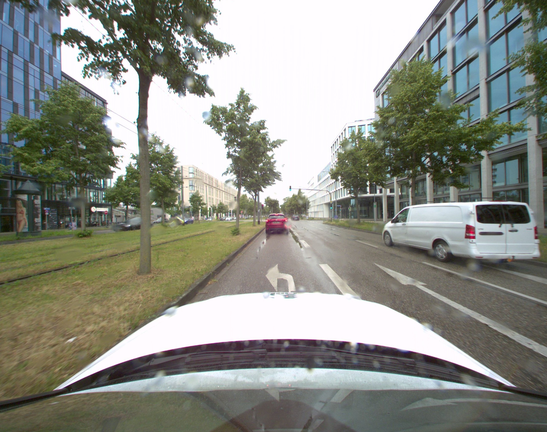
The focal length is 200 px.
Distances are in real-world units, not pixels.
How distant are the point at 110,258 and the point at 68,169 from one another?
1421cm

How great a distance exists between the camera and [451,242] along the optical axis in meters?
6.03

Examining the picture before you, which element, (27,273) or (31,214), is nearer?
(27,273)

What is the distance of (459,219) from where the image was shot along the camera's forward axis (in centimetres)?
578

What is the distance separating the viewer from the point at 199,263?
18.8ft

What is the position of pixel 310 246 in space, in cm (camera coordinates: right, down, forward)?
(154, 147, 954)

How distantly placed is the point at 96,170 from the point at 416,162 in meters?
22.5

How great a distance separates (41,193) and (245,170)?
21.3 m

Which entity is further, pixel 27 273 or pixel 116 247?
pixel 116 247

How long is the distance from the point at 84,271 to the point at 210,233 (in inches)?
422

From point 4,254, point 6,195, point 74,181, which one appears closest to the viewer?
point 4,254

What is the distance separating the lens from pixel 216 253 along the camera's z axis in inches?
280

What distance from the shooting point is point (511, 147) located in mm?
17795

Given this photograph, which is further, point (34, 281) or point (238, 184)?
point (238, 184)

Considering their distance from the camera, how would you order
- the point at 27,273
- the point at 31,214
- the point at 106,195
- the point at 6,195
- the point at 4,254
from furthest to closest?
1. the point at 6,195
2. the point at 106,195
3. the point at 31,214
4. the point at 4,254
5. the point at 27,273

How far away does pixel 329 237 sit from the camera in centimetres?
1335

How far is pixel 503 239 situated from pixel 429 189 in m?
27.7

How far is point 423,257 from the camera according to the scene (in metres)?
7.03

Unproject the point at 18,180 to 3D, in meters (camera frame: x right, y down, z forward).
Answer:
(-39.46, -5.13, 31.21)

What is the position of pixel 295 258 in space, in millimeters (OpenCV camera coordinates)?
(619, 1461, 6911)

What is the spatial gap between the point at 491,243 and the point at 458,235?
0.86 metres

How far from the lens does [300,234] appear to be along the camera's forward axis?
16.0 meters

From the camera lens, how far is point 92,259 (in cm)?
702
